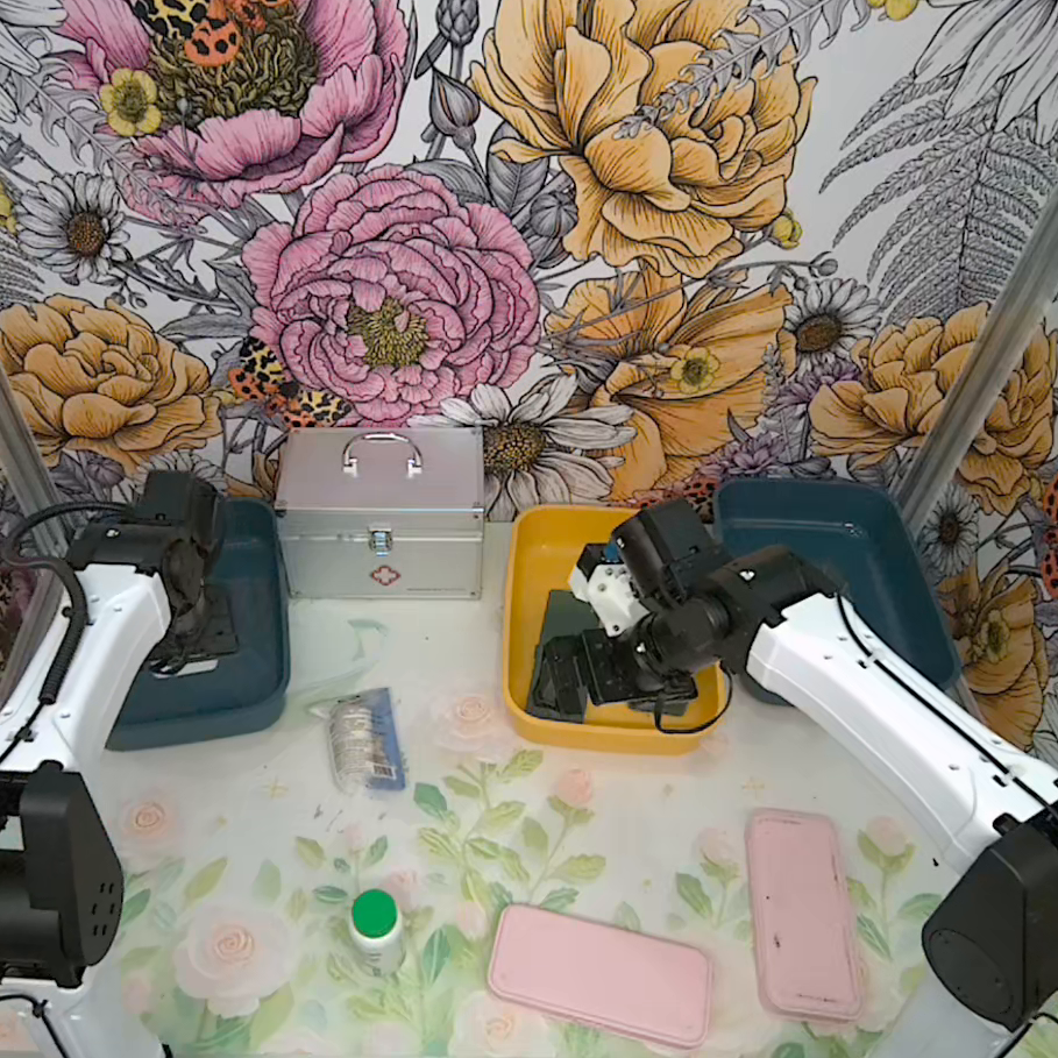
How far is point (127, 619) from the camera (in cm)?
58.5
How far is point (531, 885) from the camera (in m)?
0.915
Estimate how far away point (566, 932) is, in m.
0.867
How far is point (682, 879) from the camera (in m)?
0.920
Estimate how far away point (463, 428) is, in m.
1.146
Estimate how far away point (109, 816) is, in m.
0.974
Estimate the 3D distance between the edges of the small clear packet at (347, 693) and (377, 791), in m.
0.122
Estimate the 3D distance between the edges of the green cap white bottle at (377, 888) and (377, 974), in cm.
8.4
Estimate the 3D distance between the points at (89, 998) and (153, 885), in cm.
36.7
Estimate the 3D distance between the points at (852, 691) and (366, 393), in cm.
74.4
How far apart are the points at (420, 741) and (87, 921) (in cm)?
56.2
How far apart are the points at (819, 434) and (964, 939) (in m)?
0.820
